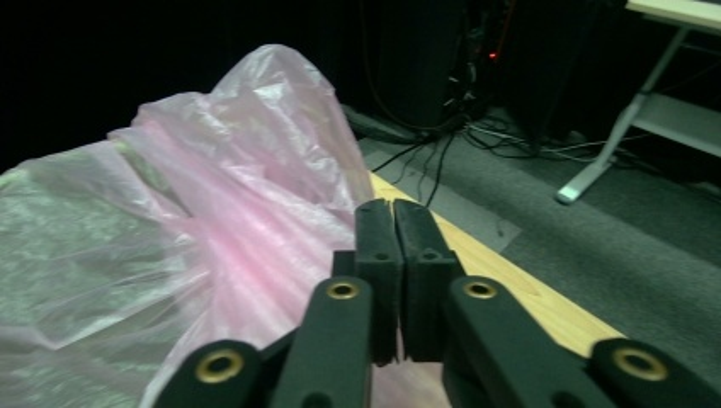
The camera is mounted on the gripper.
**Question:** What's the depth to the spot at pixel (546, 199) in centimeters?
**Answer:** Estimated at 153 centimetres.

**Question:** For this image, determine the depth of the spot at pixel (487, 90). Measure in centimeters.
**Answer:** About 191 centimetres.

**Question:** What's the camera depth reading for the spot at pixel (354, 75) in centimeters?
**Answer:** Its depth is about 154 centimetres.

**Question:** Need to know how much deeper the spot at pixel (490, 130) is than the spot at pixel (509, 284). Measure in centimeters.
**Answer:** About 148 centimetres further away.

**Question:** What's the z-distance of the spot at pixel (635, 213) from the camera in centimeters?
**Answer:** It's roughly 149 centimetres from the lens.

**Question:** Distance of the spot at pixel (703, 230) from the lens in centimeters?
**Answer:** 144 centimetres or so.

